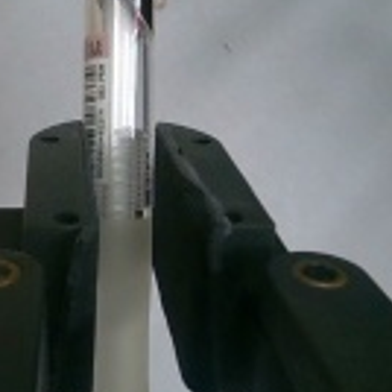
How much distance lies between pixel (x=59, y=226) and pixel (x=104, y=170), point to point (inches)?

about 0.7 in

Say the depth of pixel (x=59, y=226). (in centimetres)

about 7.4 cm

